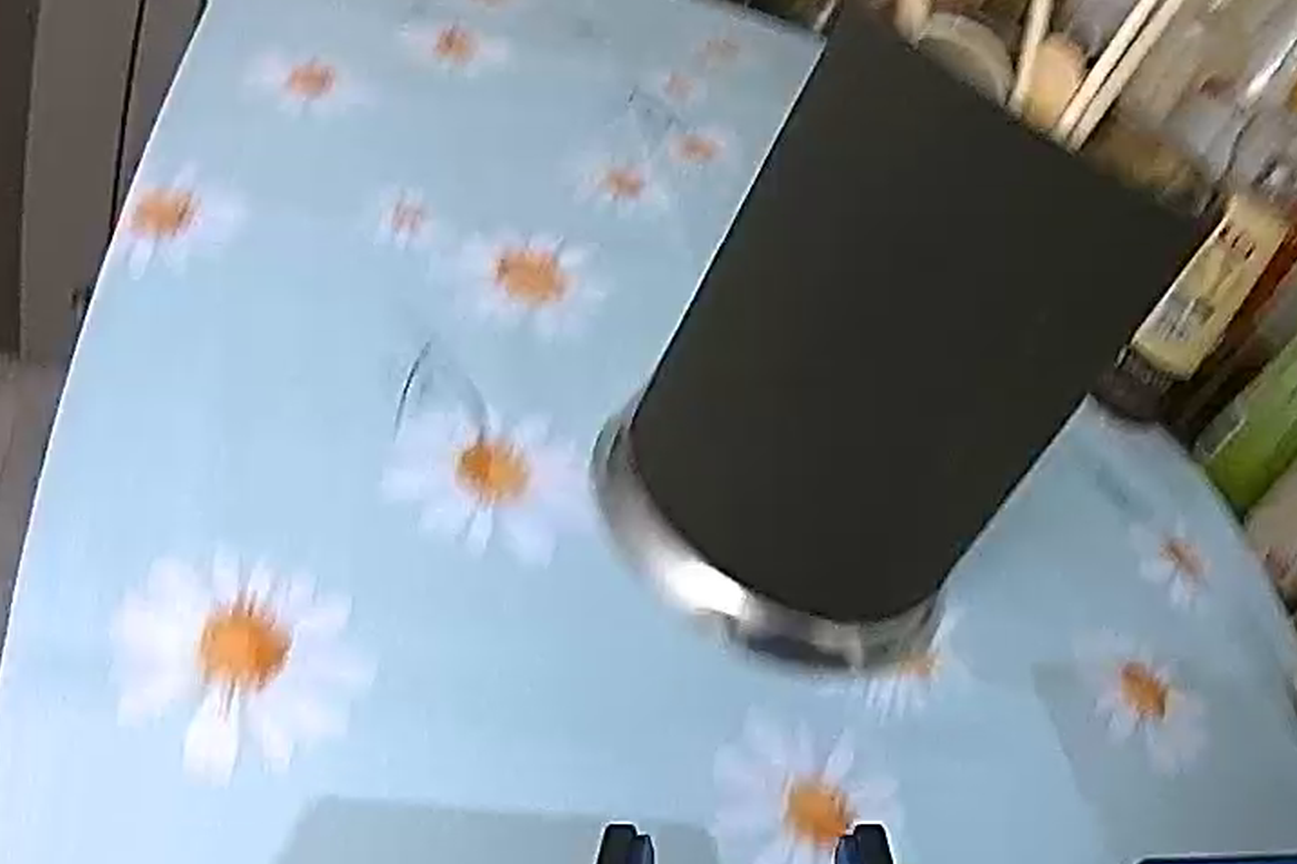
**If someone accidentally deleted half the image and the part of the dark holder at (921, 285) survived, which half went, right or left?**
left

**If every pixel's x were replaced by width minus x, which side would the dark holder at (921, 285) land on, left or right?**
left

